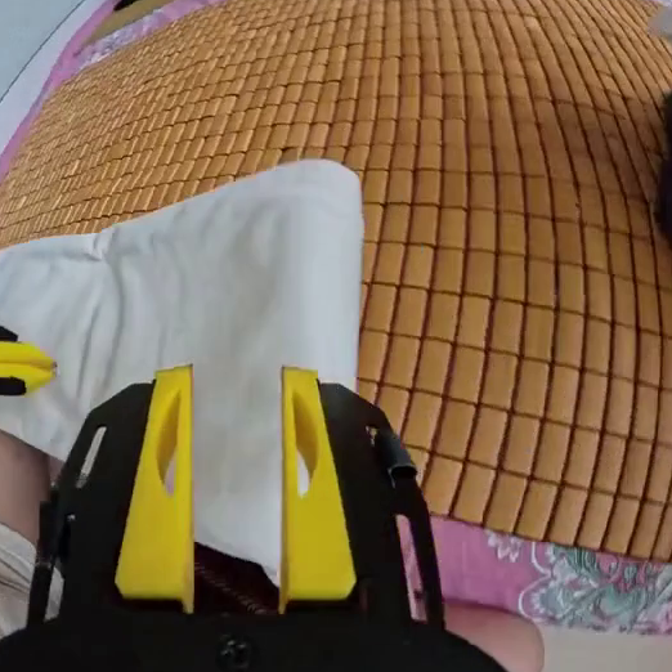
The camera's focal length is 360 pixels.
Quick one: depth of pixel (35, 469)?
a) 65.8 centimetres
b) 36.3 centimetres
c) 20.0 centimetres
b

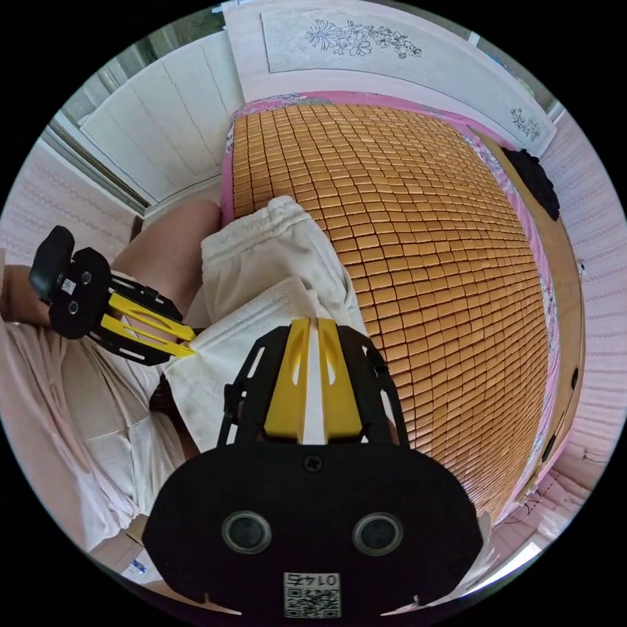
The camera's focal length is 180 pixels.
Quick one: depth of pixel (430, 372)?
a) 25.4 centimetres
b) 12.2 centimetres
a

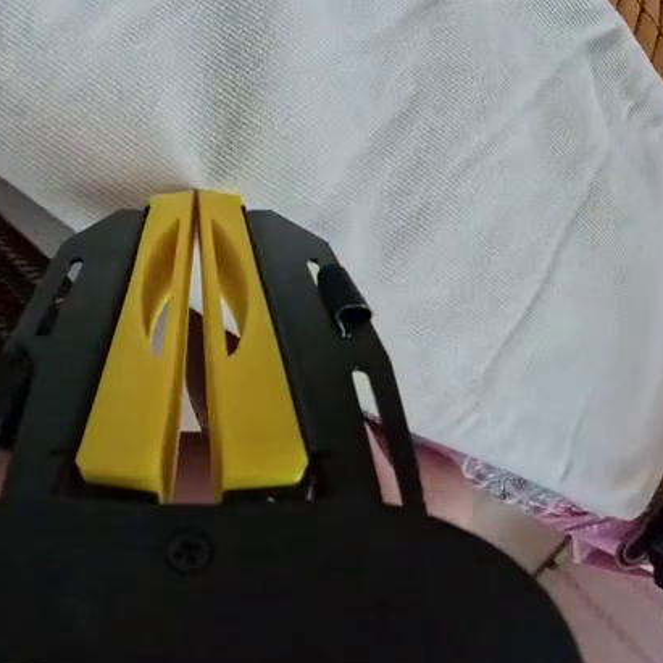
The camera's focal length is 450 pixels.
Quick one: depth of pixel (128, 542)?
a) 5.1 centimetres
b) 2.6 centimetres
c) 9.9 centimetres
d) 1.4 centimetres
a

